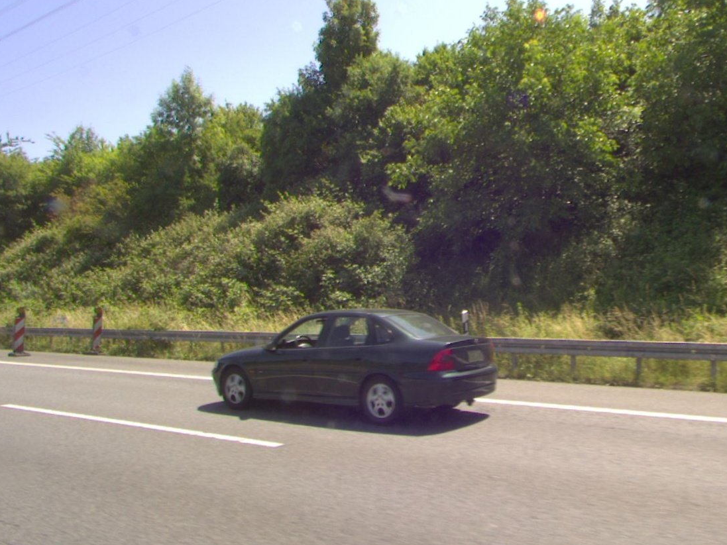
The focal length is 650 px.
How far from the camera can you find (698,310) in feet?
45.1

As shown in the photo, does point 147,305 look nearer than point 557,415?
No

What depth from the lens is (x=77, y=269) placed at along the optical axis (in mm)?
33697

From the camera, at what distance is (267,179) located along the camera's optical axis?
3245 cm

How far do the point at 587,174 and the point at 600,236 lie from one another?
1.93m

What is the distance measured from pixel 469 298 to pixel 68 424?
41.6 ft

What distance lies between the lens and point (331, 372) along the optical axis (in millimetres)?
8537

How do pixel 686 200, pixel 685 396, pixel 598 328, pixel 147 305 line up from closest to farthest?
pixel 685 396
pixel 598 328
pixel 686 200
pixel 147 305

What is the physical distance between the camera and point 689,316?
13.8 meters

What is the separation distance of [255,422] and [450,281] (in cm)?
1262

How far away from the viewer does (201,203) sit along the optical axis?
35.4 metres

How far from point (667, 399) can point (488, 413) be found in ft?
10.6

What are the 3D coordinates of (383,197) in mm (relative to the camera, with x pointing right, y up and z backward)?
(854, 2800, -25522)

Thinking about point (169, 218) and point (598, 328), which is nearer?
point (598, 328)

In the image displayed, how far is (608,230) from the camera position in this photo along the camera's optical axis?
1800 cm

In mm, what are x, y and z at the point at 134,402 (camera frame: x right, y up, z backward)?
(-3547, -1982, -10803)

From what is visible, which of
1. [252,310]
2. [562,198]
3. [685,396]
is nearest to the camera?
[685,396]

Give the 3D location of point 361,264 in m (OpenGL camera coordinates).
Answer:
(0.01, 0.25, -21.64)

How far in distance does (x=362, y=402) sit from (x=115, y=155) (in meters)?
41.4

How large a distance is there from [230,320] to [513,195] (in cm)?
980

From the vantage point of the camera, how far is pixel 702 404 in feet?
29.8

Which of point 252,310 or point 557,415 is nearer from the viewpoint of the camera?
point 557,415

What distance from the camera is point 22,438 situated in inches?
310
